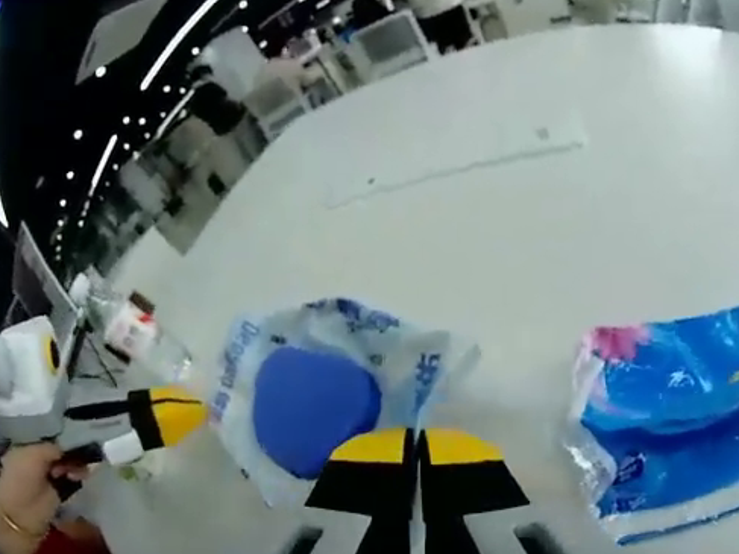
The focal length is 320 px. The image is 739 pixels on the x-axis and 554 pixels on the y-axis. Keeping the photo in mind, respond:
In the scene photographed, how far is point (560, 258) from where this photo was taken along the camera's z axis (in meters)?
0.177

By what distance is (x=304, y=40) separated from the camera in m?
2.674

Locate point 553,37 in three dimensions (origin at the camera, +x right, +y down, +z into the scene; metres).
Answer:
(0.382, -0.551, 0.481)

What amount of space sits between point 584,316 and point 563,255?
0.154 ft

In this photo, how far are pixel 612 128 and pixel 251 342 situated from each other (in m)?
0.373

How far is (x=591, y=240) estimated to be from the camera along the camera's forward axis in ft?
0.563

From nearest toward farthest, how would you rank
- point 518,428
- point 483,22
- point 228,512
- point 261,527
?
point 518,428 < point 261,527 < point 228,512 < point 483,22

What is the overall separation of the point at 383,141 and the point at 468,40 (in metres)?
2.224

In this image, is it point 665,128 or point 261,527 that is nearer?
point 261,527

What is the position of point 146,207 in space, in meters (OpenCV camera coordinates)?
(-3.441, -1.069, 3.960)

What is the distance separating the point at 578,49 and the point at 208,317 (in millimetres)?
749

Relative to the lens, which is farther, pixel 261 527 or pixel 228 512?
pixel 228 512

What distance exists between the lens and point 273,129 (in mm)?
2692

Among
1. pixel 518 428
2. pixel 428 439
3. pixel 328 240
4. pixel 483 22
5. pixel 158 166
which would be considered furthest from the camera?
pixel 158 166

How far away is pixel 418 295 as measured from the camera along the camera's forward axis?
222 mm

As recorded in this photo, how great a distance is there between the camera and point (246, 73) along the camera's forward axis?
288.0 cm

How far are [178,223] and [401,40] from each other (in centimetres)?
415.4

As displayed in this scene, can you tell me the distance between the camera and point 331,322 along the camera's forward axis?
0.611 ft

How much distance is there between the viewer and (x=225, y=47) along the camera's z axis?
2.711 meters

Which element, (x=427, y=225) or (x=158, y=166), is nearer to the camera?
(x=427, y=225)

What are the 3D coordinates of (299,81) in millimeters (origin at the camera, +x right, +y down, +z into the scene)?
(-706, -1809, 2550)

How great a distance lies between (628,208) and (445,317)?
0.155 m

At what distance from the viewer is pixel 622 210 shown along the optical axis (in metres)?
0.170
